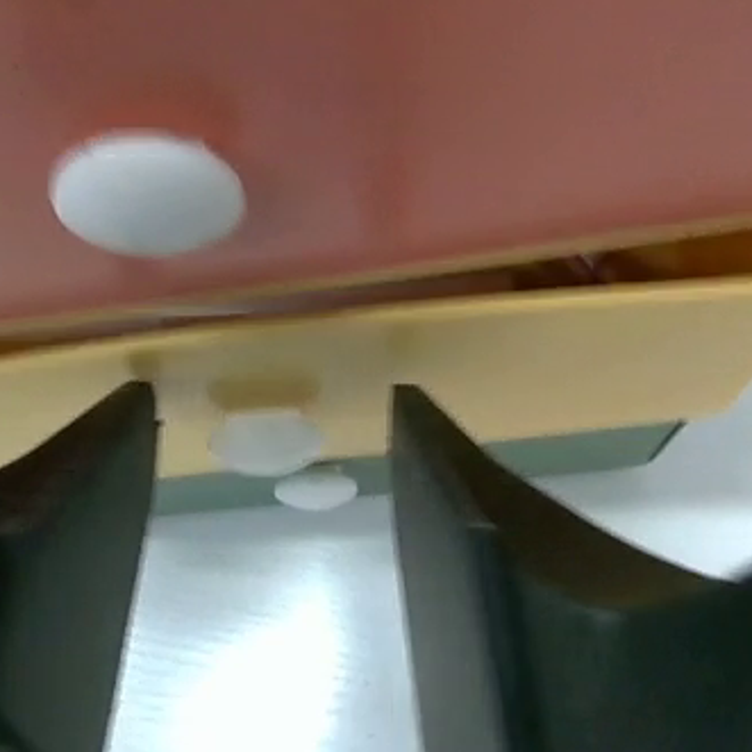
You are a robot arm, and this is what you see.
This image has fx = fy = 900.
**Which side of the image, left or right, is nearer to the white knob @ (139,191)?
(1) right
(2) left**
2

**Would the white knob survive a crop that discards the left half of the image?
(1) no
(2) yes**
1

**Which of the image's two halves, right or left, should you print if you want the part of the yellow drawer @ (664,346) out of the print?
(1) right
(2) left**
2

